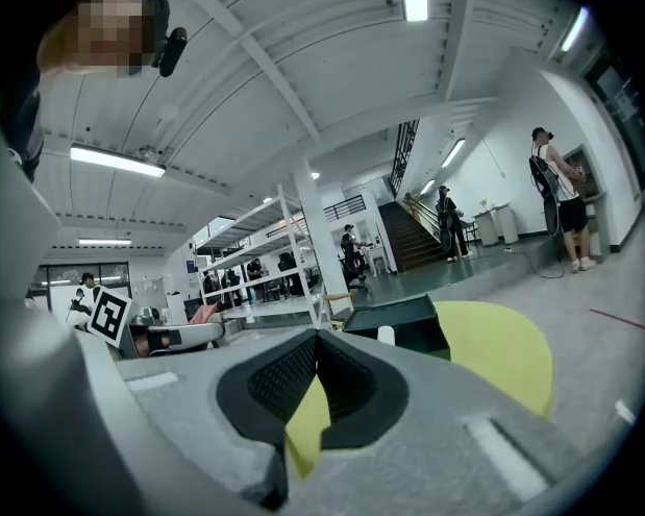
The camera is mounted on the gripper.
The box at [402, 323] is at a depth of thirty-four centimetres.
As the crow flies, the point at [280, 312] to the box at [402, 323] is one hundred sixty centimetres.
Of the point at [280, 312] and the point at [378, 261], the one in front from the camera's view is the point at [280, 312].
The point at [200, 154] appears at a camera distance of one hundred sixty-one centimetres.
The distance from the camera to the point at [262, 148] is one hundred ninety-nine centimetres.
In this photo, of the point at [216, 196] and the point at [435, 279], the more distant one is the point at [216, 196].
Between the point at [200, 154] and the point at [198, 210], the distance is one hundred sixty-nine centimetres.
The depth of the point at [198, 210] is two hundred eighty-seven centimetres.
